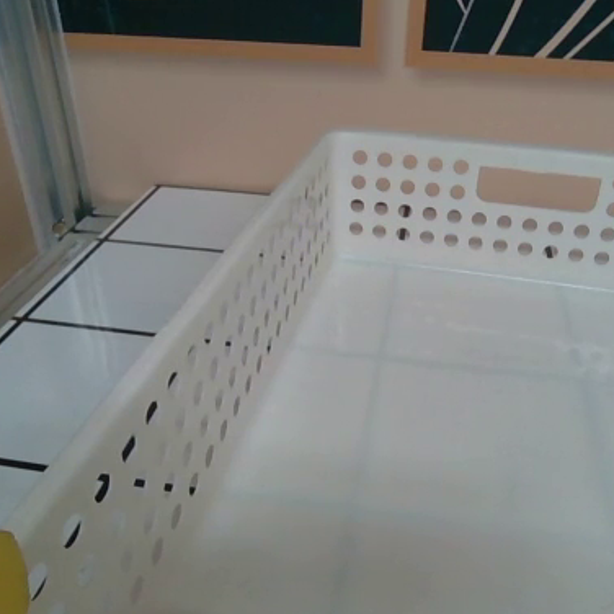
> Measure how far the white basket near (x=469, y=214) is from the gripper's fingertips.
It measures 318 millimetres.
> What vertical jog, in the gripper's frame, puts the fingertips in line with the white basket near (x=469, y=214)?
It's 37 millimetres down in the gripper's frame.
